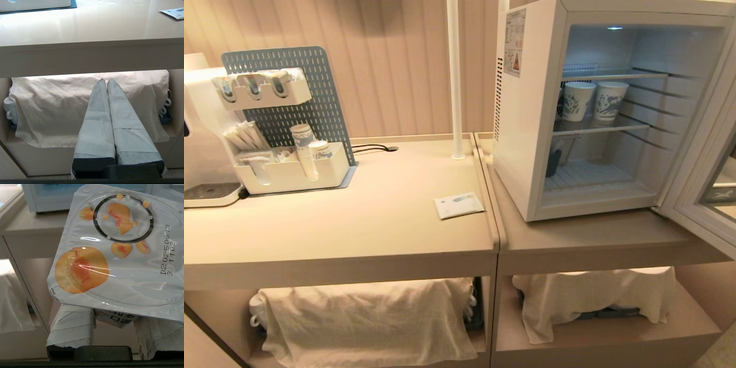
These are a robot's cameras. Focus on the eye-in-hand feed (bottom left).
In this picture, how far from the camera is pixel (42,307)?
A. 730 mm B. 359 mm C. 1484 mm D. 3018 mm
A.

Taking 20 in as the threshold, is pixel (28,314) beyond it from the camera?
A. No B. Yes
B.

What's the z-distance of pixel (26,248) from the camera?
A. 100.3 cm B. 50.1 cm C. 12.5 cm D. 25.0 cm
B.

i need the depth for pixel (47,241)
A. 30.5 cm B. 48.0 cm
B.

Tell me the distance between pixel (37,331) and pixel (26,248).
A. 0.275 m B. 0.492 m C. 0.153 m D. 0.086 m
B.

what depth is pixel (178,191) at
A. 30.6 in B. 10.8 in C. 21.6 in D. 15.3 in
D.

